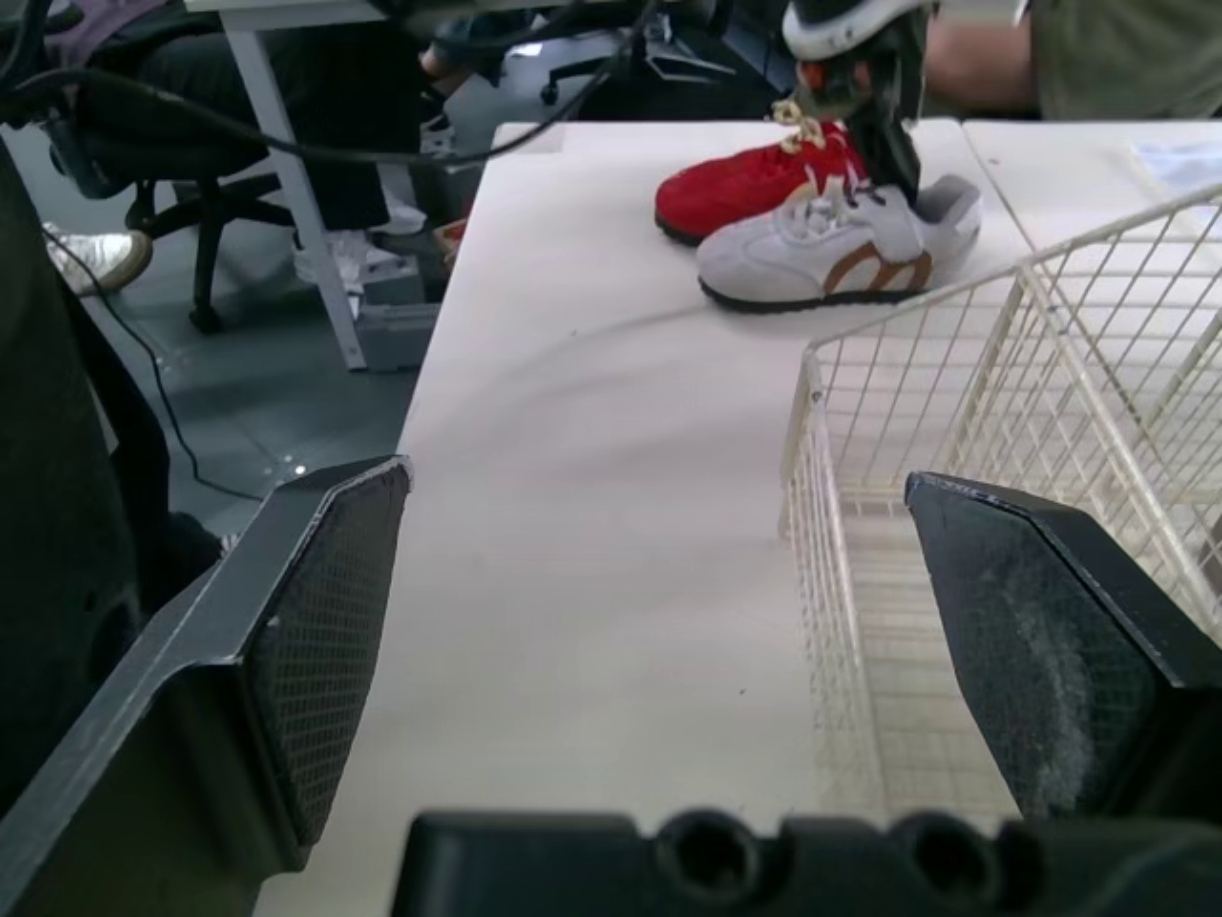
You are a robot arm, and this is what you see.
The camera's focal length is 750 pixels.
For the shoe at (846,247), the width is 6.6 centimeters.
